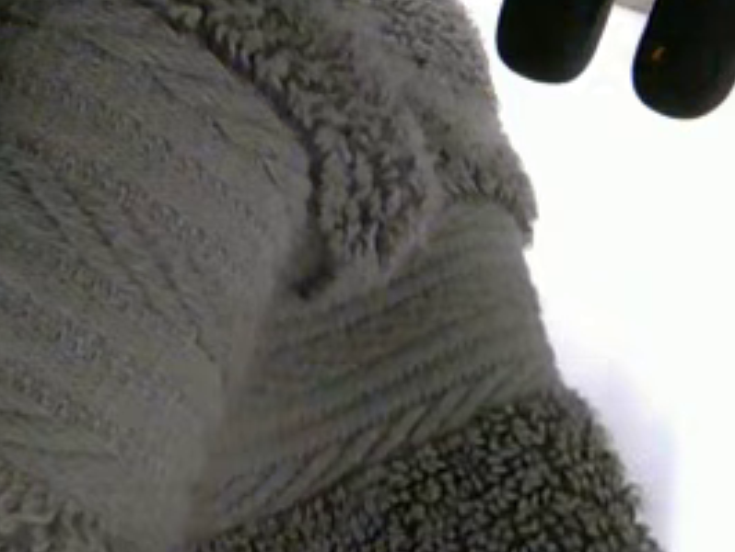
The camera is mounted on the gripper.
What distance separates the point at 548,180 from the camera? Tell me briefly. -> Maybe 473 mm.
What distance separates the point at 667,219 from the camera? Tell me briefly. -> Maybe 466 mm.
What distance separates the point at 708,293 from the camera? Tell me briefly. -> Maybe 429 mm.
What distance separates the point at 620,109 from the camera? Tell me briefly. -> Maybe 535 mm.
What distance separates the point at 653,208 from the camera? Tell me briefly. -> Maybe 470 mm.
